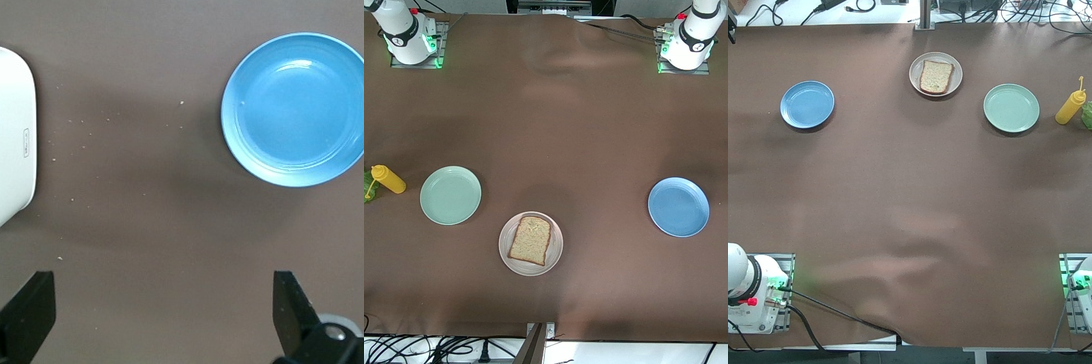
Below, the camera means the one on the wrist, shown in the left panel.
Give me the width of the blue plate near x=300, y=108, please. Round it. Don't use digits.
twenty centimetres
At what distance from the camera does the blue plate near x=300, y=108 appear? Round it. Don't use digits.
forty-eight centimetres
